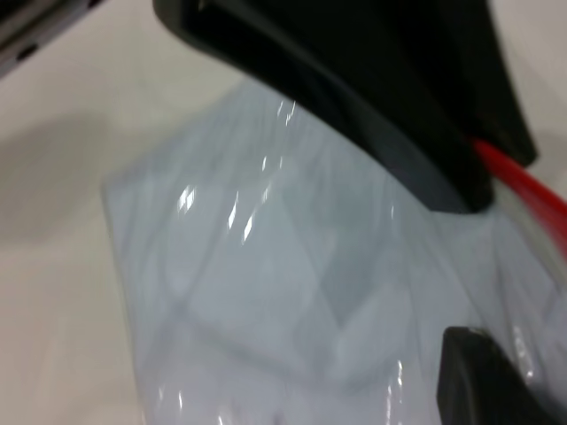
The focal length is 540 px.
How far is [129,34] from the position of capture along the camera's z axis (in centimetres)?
44.7

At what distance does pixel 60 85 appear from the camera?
1.500ft

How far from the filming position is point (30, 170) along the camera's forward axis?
41.6 centimetres

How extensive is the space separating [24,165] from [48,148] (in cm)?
2.3

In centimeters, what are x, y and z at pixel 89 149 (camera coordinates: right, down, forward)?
(-13.9, -5.0, 39.9)

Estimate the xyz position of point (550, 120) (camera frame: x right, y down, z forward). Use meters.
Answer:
(0.126, -0.045, 0.252)

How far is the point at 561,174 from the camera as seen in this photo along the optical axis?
0.237 metres

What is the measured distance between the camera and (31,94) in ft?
1.545

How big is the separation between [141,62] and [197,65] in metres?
0.056

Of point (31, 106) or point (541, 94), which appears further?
point (31, 106)

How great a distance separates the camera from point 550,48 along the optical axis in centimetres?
27.2

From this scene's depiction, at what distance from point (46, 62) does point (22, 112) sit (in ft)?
0.190

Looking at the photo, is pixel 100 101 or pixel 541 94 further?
pixel 100 101

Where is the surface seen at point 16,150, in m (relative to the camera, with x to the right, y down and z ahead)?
(-0.211, -0.053, 0.437)

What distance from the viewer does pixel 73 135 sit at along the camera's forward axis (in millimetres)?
414

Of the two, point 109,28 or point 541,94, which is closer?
point 541,94

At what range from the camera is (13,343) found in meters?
0.340

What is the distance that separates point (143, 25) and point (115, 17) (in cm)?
4.3

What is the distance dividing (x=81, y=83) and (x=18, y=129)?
0.067 metres

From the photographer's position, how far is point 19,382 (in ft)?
1.056

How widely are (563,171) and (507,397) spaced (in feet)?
0.571
